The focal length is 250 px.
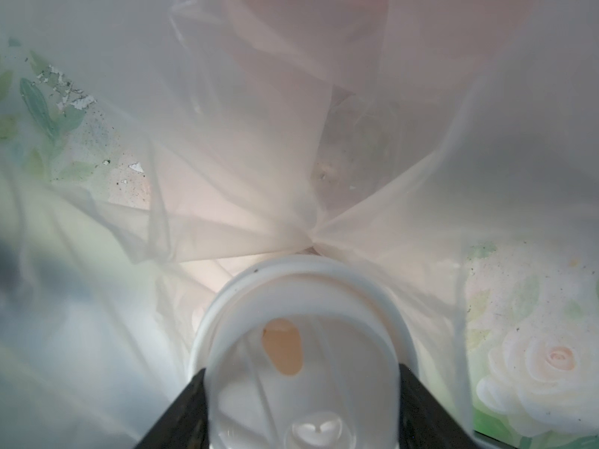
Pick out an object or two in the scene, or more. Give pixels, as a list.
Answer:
- white-lidded milk tea cup (303, 341)
- clear plastic carrier bag (245, 195)

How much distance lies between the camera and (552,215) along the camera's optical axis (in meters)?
0.24

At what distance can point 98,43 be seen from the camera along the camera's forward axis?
0.26 metres

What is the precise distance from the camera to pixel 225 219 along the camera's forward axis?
0.26m

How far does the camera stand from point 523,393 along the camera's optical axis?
27.0 cm

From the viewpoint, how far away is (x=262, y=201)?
259 millimetres

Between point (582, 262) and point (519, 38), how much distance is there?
0.675ft

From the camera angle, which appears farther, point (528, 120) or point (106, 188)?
point (106, 188)

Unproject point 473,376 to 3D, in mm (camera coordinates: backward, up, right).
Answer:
(-272, -154, 188)

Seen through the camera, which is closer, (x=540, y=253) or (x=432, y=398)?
(x=432, y=398)

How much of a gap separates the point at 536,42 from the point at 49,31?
1.514 feet

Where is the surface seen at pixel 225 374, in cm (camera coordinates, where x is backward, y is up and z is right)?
(-7.7, -4.4, -2.3)

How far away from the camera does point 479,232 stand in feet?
0.83

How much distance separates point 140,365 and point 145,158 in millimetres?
214

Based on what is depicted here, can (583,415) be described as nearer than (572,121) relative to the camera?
No

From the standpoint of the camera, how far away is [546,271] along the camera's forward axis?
25.2 cm

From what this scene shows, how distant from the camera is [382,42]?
0.24m

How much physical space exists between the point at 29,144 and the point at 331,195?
13.07 inches
